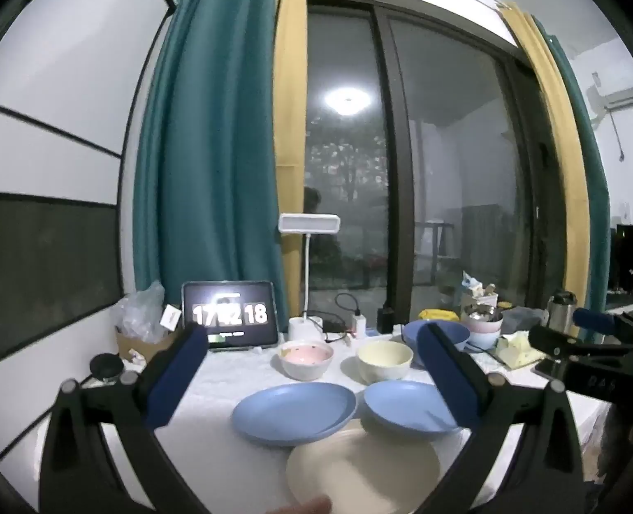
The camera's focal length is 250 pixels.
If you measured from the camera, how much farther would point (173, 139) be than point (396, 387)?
15.7 centimetres

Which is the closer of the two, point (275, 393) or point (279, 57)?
Point (275, 393)

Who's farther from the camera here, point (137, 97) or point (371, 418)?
Point (137, 97)

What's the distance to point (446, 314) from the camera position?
67.7 centimetres

